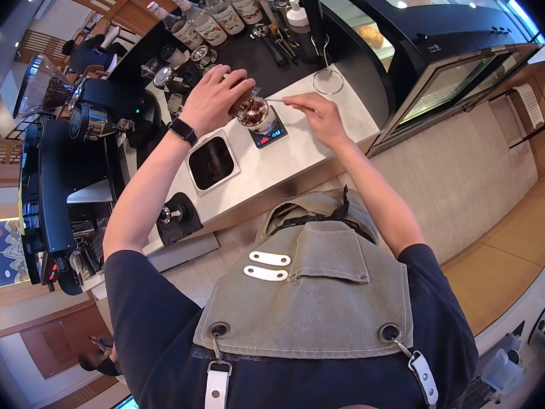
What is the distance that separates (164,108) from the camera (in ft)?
2.271

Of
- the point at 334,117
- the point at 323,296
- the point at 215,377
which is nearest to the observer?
the point at 215,377

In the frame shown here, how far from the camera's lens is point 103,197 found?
1.856 ft

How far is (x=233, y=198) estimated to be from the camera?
2.021 ft

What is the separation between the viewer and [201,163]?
76.6 centimetres

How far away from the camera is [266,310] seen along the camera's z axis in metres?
0.225

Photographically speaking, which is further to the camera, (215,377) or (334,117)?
(334,117)

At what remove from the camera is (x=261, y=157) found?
589 mm

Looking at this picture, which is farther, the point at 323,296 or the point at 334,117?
the point at 334,117

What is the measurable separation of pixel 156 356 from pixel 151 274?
135 millimetres

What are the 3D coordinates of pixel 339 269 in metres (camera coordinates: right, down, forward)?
(0.091, 0.087, 0.263)

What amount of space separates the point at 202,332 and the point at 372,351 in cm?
18.7

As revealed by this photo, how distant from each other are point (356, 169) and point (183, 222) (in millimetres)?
562

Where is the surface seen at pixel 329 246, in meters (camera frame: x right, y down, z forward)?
(0.092, 0.067, 0.324)

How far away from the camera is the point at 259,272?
0.961 ft

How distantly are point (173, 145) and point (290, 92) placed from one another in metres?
0.399

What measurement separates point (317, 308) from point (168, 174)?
0.303m

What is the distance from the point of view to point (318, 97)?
0.363 m

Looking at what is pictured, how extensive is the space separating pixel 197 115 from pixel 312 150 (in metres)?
0.322

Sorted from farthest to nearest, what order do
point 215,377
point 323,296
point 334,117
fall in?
1. point 334,117
2. point 323,296
3. point 215,377

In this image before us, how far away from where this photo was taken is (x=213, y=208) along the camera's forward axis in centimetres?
63.1

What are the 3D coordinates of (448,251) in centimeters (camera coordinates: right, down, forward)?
(134.8, 35.4, 114.7)
